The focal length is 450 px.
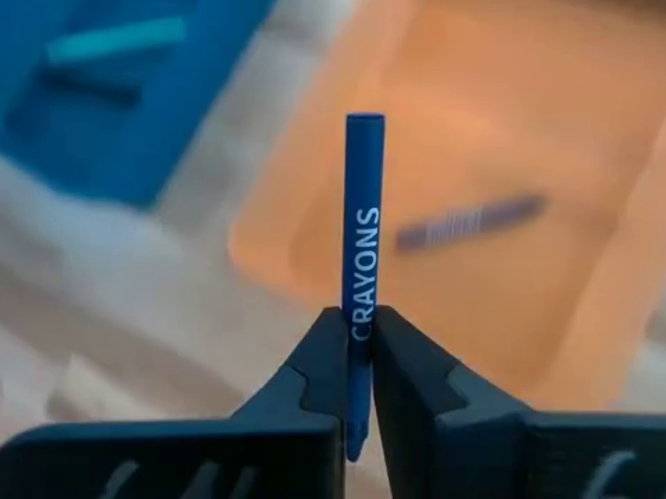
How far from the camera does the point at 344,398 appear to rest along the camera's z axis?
6.5cm

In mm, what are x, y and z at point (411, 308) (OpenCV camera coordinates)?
(47, 35, 271)

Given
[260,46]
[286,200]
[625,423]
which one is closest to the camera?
[625,423]

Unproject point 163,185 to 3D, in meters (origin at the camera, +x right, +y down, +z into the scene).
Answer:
(-0.121, -0.046, 0.315)

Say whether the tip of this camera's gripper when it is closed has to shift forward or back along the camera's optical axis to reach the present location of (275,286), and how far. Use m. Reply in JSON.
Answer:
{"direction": "forward", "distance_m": 0.180}

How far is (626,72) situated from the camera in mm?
271

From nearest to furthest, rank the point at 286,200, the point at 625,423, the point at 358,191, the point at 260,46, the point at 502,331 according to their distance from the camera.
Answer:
the point at 625,423, the point at 358,191, the point at 502,331, the point at 286,200, the point at 260,46

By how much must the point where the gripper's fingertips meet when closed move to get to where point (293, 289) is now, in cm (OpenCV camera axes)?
(-3.3, 0.7, 17.8)

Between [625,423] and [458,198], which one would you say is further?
[458,198]

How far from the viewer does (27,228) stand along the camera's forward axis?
337 mm

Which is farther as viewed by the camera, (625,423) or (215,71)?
(215,71)

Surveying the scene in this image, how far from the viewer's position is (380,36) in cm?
30.8

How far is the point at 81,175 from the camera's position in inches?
13.17

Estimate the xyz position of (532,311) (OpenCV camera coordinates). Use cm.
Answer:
(11.3, 3.5, 25.7)

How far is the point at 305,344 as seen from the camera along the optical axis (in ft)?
0.277

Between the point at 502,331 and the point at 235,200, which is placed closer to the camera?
the point at 502,331

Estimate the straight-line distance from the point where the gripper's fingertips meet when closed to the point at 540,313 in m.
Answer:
0.184

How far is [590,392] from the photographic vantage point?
245 millimetres

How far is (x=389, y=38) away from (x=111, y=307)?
0.877ft

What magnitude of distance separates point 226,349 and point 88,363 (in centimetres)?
10.4

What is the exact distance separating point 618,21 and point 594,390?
8.67 inches

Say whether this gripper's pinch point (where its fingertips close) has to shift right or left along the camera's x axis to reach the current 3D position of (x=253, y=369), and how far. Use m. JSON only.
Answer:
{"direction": "left", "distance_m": 0.058}

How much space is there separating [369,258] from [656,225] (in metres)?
0.234

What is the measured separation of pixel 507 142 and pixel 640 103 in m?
0.077

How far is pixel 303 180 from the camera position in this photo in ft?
0.983

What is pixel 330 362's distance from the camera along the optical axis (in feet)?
0.250

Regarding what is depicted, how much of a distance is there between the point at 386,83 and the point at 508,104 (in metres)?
0.079
